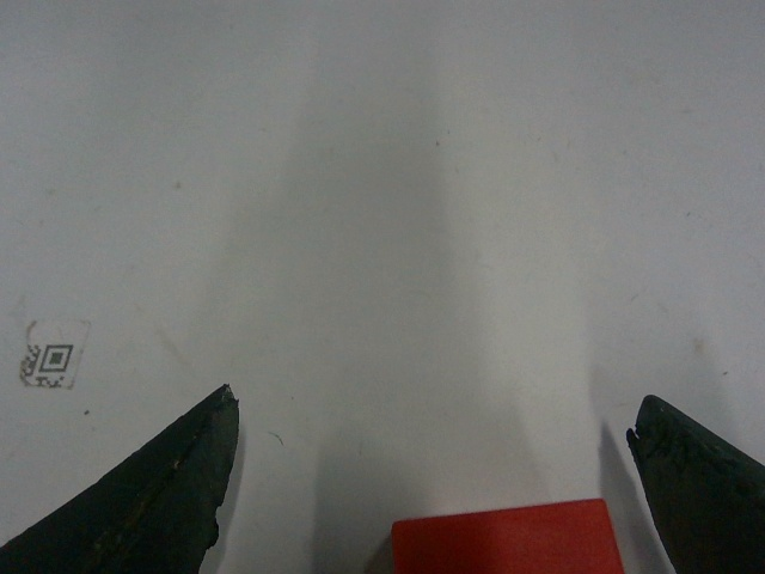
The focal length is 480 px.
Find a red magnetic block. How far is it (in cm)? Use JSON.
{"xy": [502, 538], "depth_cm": 8.1}
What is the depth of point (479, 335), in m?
0.127
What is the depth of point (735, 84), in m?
0.167
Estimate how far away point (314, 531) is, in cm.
10.8
